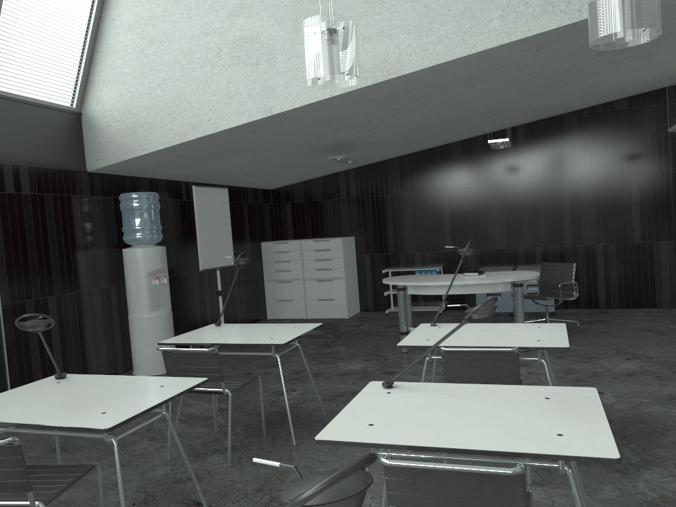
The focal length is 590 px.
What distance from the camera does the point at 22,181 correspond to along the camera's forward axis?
4.79 meters

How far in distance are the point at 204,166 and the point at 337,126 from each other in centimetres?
160

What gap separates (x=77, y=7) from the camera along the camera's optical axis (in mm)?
5168

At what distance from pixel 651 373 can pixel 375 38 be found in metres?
3.45

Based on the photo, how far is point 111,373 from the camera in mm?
5679

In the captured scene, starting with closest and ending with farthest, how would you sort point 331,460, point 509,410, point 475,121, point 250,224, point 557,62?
point 509,410 < point 331,460 < point 557,62 < point 475,121 < point 250,224

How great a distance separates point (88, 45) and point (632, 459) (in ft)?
17.6

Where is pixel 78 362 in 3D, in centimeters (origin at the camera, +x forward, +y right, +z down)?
(527, -234, 98)

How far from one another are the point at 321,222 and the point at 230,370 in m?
3.83

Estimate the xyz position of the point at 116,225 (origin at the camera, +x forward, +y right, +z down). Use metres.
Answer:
(5.83, -2.21, -0.28)

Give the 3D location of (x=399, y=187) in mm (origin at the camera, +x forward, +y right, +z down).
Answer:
(8641, 901, -970)

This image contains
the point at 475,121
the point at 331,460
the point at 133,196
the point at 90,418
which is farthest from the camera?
the point at 475,121

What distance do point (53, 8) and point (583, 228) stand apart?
21.8 feet

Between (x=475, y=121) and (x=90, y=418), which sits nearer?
(x=90, y=418)

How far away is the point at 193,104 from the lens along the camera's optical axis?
5.10m

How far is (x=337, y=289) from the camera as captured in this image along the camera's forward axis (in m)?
8.43

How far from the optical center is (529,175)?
8.05 m

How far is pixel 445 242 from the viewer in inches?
334

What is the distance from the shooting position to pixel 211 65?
5038 mm

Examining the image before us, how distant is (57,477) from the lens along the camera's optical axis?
91.9 inches

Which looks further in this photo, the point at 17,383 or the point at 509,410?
the point at 17,383

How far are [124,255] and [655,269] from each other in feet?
21.4

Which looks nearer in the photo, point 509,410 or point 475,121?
point 509,410
